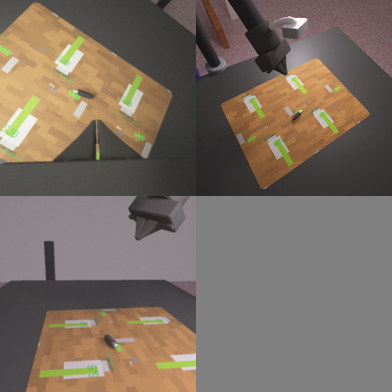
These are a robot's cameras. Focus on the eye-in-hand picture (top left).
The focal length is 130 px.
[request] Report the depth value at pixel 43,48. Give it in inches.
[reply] 13.2 in
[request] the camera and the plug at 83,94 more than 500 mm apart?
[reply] No
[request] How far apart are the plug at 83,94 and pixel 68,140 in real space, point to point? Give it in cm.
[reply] 11.8 cm
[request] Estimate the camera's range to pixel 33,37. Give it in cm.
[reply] 33.1 cm
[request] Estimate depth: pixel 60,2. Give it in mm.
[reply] 357 mm
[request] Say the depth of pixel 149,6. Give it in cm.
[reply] 43.2 cm
